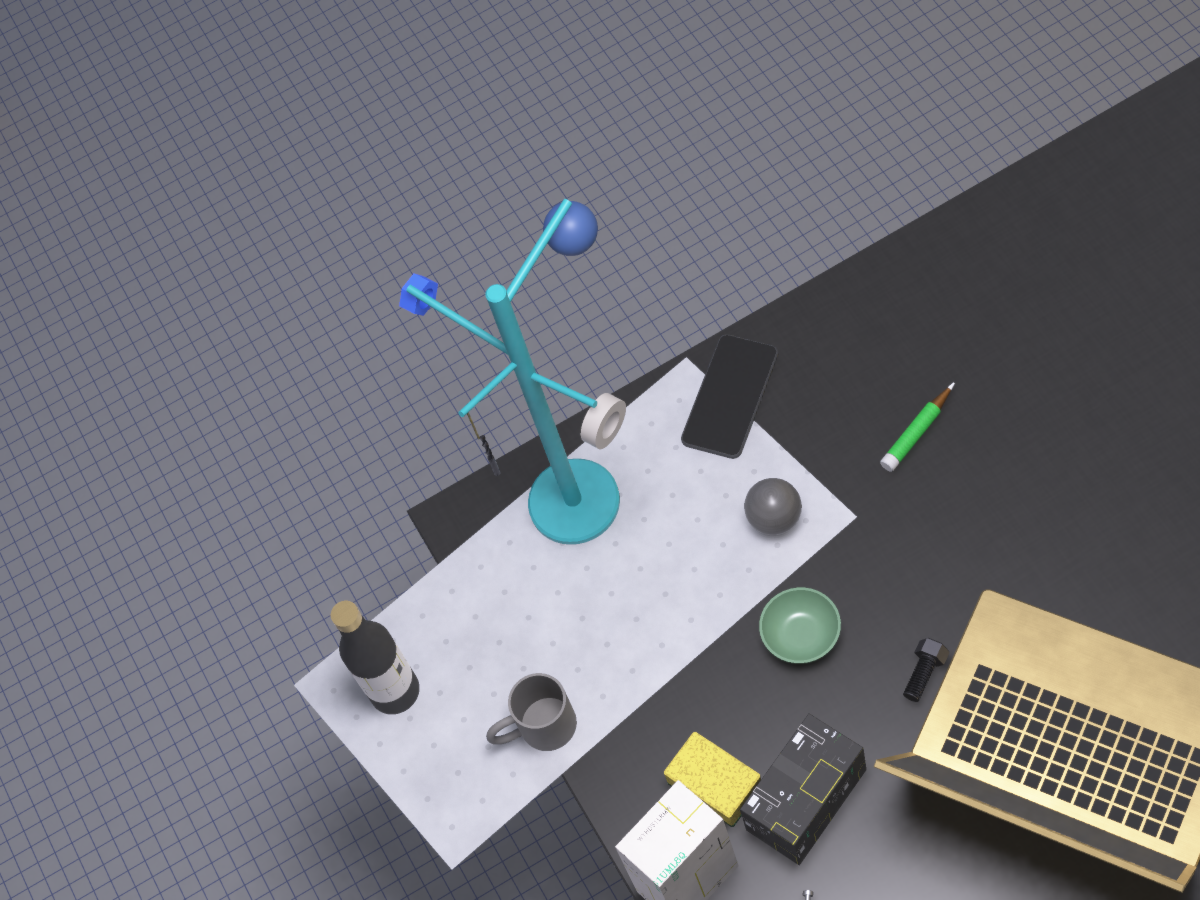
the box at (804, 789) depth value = 2.38 metres
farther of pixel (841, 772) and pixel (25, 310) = pixel (25, 310)
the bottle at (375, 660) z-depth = 2.45 metres
